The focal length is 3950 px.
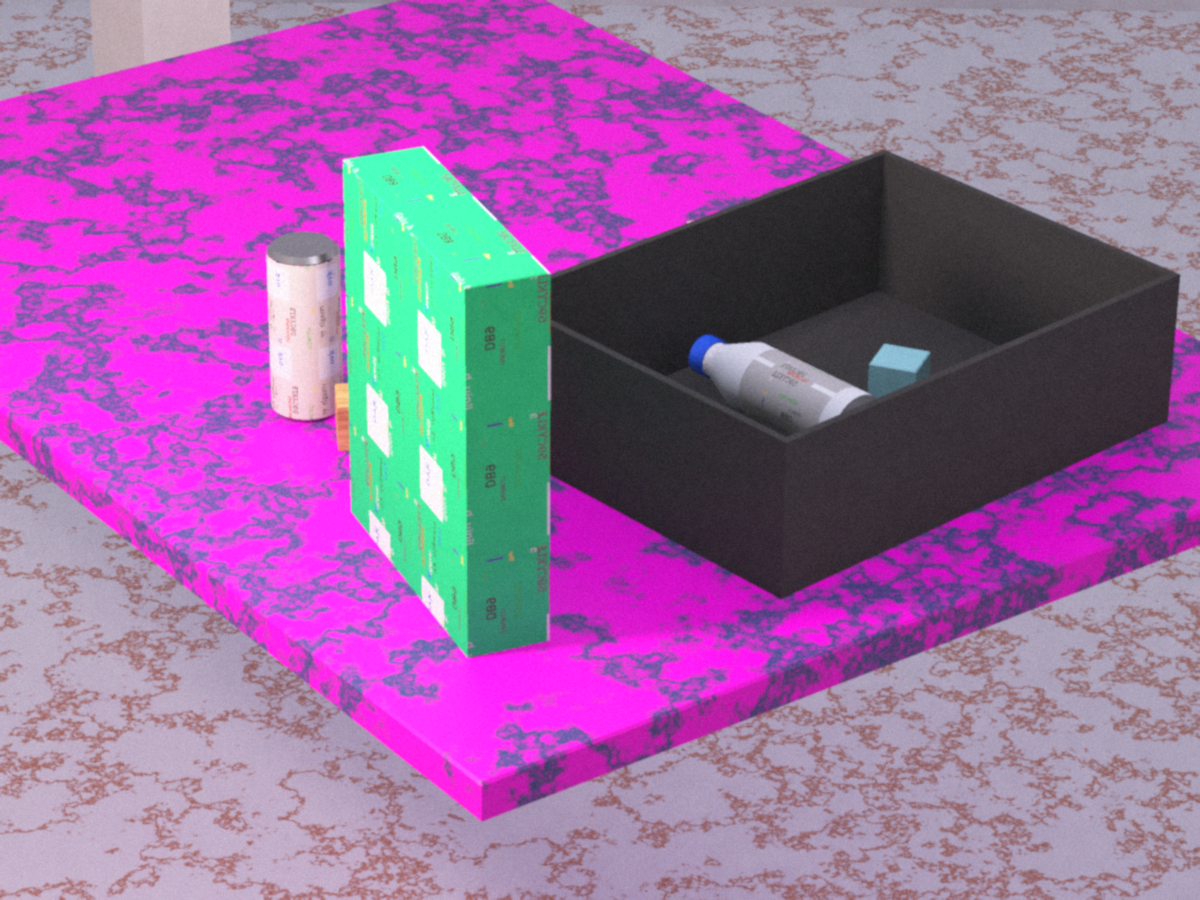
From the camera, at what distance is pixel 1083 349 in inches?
111.01

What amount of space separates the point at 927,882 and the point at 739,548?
1.058m

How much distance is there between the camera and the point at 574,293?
2.874 meters

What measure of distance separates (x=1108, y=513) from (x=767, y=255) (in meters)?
0.367

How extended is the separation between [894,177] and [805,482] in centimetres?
46.9

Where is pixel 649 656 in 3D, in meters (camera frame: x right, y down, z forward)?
(0.033, 0.137, 2.617)

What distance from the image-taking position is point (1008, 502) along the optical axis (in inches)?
110.65

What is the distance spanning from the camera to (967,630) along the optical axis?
2.700m

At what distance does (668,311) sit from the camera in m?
2.951

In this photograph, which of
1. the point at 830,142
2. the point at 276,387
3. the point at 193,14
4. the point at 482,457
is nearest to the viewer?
the point at 482,457

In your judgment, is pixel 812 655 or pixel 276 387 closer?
pixel 812 655

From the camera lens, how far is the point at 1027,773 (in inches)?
151.65

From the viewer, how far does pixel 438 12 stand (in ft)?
11.926

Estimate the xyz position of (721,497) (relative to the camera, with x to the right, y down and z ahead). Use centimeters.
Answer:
(8.3, 3.2, 270.0)

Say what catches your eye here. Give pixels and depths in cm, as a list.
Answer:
- box (449, 398): 255.1 cm
- block (896, 369): 291.0 cm

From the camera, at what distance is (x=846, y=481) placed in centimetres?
268.8

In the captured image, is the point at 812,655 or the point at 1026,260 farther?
the point at 1026,260

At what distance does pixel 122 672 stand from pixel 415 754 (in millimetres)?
1511
